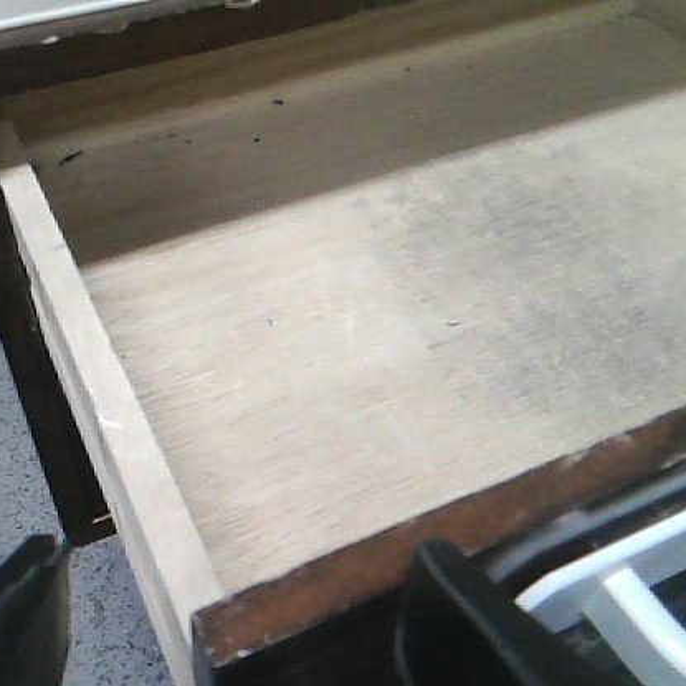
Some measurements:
Quick check: fingertips to the drawer located at (397, 276), along the approach axis, how far, in m? Reply in plain English. In the gripper's forward direction, the gap from the tips to the drawer located at (397, 276) measures 0.171 meters.
How far apart sideways are the gripper tips and the drawer located at (397, 276), and in what direction, in m? Reply in plain English. Measured sideways from the fingers, the position of the drawer located at (397, 276) is 0.056 meters to the right.
